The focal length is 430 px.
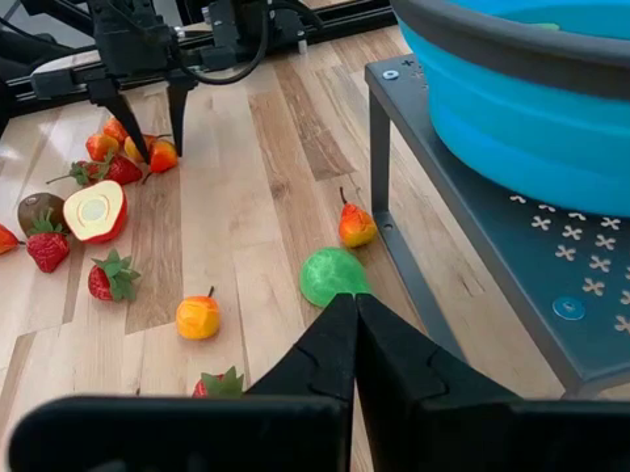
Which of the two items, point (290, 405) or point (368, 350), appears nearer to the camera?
point (290, 405)

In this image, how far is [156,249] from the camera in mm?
379

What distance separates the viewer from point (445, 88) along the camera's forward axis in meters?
0.15

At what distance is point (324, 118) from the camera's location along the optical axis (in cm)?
48.3

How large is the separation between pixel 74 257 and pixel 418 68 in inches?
12.99

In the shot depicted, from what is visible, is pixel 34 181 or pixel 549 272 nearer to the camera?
pixel 549 272

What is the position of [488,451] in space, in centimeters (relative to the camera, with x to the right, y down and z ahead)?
(1.7, 2.1, 4.0)

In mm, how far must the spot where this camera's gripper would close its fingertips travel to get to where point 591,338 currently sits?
78

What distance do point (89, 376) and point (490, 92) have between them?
0.31 meters

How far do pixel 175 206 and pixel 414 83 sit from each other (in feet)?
0.86

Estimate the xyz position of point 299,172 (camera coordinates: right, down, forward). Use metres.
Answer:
(-0.015, -0.063, 0.424)

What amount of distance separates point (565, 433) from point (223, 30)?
670 mm

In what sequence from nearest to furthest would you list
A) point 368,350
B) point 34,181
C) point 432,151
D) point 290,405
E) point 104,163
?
point 290,405 < point 368,350 < point 432,151 < point 104,163 < point 34,181

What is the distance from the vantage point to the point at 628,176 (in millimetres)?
131

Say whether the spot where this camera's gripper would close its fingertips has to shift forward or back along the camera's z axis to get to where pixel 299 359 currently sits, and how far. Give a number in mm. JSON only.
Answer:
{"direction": "back", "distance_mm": 40}

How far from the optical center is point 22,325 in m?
0.34

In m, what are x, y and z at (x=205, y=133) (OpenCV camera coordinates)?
(-0.127, -0.119, 0.496)

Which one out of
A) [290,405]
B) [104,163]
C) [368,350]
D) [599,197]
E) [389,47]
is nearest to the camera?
[290,405]

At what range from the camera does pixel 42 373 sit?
1.013 ft

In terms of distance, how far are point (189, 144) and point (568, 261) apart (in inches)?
16.58

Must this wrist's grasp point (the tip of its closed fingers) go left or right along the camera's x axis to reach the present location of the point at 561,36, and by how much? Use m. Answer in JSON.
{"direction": "right", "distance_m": 0.046}

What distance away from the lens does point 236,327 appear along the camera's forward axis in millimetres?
314

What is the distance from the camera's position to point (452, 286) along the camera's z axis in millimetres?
314

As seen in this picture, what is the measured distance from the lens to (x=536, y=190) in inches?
6.17

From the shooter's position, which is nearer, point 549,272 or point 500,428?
point 500,428

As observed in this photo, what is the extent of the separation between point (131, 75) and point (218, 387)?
0.30 m

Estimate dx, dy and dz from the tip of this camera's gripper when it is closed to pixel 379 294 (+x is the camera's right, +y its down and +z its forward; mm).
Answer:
(38, 24, 208)
